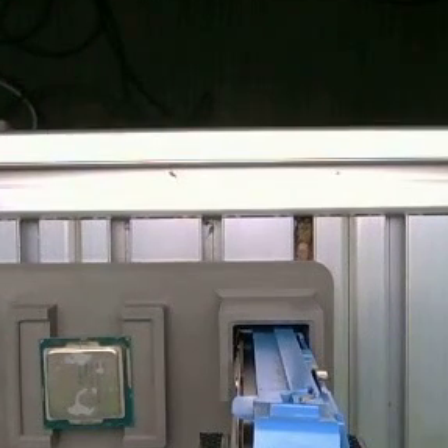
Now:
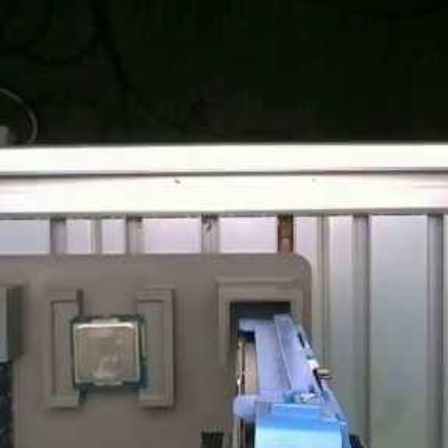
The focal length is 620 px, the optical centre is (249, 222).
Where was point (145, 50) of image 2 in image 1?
[150, 41]
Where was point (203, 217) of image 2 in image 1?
[204, 218]
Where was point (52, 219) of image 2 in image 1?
[22, 220]
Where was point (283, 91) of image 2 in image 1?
[294, 83]
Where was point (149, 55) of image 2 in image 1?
[153, 46]
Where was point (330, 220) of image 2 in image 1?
[357, 222]
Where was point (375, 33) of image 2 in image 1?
[392, 21]
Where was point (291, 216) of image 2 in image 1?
[310, 216]
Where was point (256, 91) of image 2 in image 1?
[266, 83]
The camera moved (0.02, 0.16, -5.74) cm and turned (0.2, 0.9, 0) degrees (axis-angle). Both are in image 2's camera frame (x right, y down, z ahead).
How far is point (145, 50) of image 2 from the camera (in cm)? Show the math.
Match in image 1: (150, 41)
Lens distortion: small
Corrected for the turn = (150, 41) rotated by (-0.2, -0.9, 0) degrees = (140, 43)
Shift in y = 43 - 50 = -7 px, too small to triangulate
Estimated depth: about 115.3 cm
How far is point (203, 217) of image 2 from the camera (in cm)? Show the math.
Match in image 1: (204, 218)
Lens distortion: small
Corrected for the turn = (204, 218) rotated by (-0.2, -0.9, 0) degrees = (194, 220)
Shift in x = 194 - 203 = -9 px, too small to triangulate
Estimated depth: about 32.8 cm
